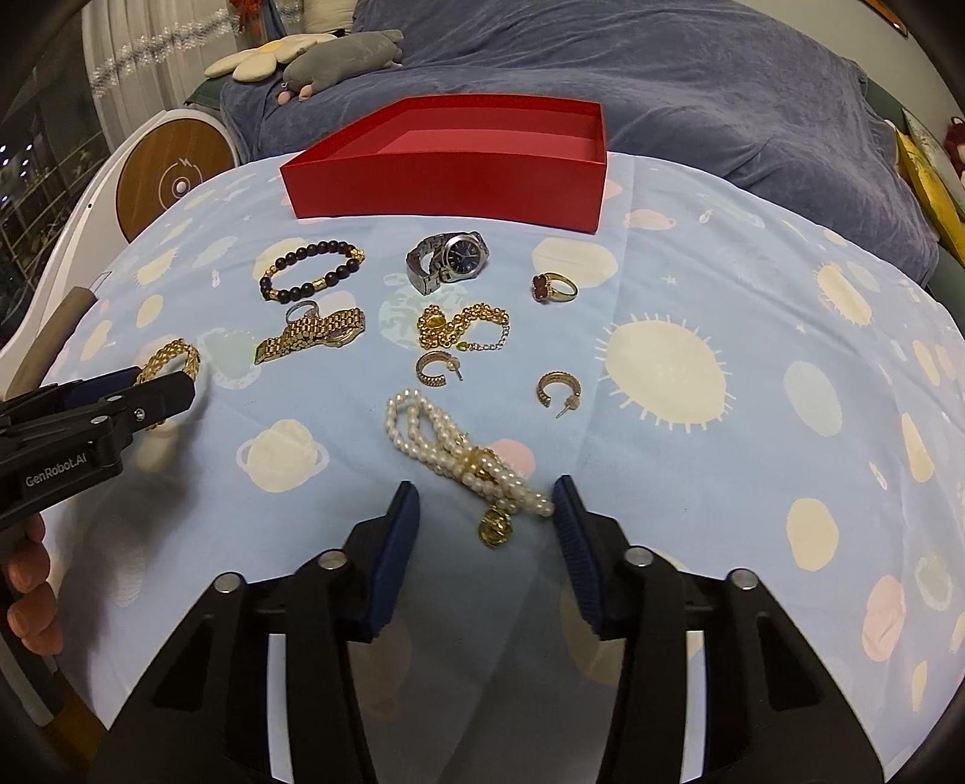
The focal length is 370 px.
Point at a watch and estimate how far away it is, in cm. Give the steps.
Position in the image: (460, 254)
Endpoints: (407, 273), (485, 245)
Size in the image = √((485 - 407)² + (273 - 245)²) = 83 px
Actual size ≈ 4.4 cm
Distance = focal length · actual size / size in the image = 370 · 4.4 / 83 = 19.6 cm
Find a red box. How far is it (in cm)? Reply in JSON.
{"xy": [528, 159], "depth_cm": 19.2}
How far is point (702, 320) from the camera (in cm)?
17.1
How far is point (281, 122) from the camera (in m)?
0.776
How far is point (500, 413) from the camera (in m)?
0.145
